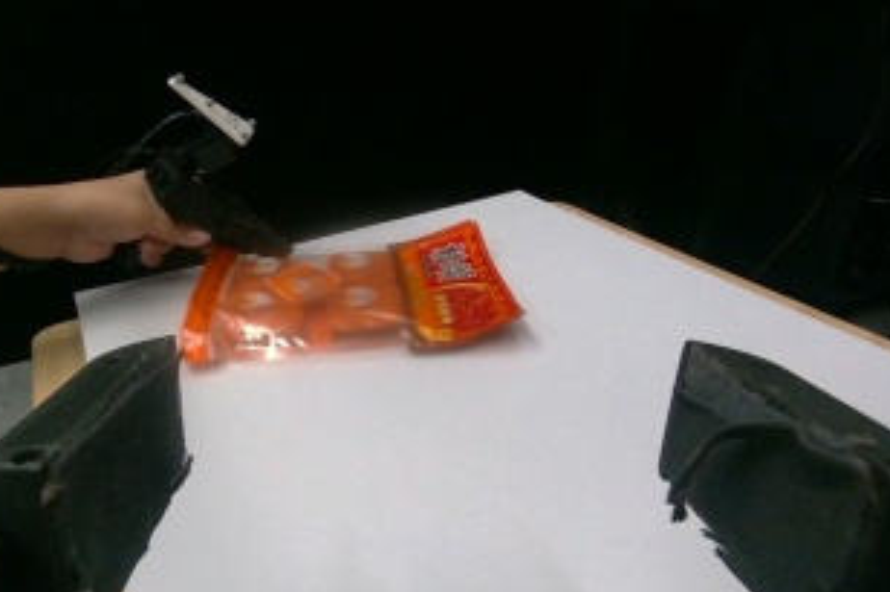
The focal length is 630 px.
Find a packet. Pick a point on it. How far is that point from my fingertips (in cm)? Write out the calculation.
Where the fingertips would meet: at (409, 382), depth ≈ 11.2 cm
Packet: at (417, 296), depth ≈ 51.1 cm
Forward = object depth - fingertip depth = 51.1 - 11.2 = 39.9 cm
Right of the fingertips ≈ 3.8 cm
Down from the fingertips ≈ -4.7 cm
Straight-line distance = sqrt(forward^2 + right^2 + down^2) = sqrt(39.9^2 + 3.8^2 + (-4.7)^2) = 40.4 cm
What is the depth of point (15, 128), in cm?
108.7
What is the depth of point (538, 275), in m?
0.552
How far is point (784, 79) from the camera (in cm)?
125.4
